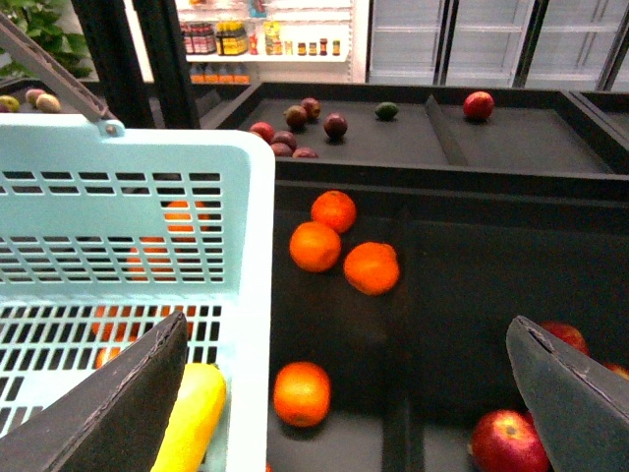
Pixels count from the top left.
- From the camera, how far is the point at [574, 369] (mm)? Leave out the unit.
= 78
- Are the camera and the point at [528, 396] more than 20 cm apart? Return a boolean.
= False
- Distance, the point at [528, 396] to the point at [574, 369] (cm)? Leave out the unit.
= 2
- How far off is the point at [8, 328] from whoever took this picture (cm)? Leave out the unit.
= 40
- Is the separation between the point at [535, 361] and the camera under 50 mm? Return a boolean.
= False
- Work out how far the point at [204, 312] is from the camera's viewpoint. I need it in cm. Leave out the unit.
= 42
